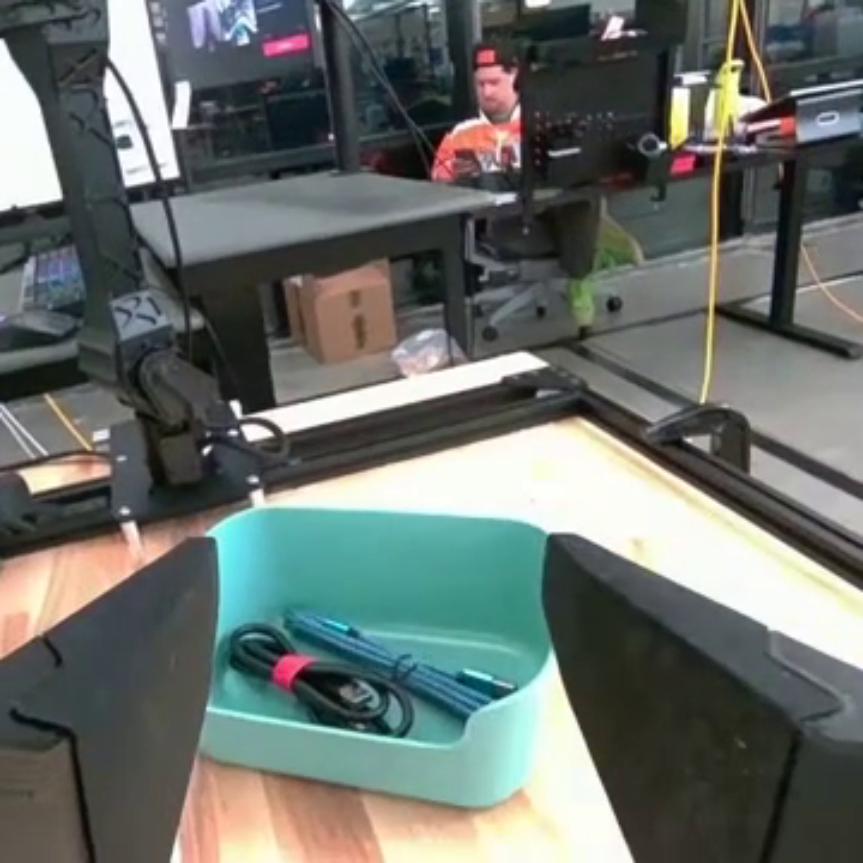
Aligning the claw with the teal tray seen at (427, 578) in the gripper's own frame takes 53mm to the right and 188mm down.
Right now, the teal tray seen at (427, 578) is 360mm from the gripper tips.
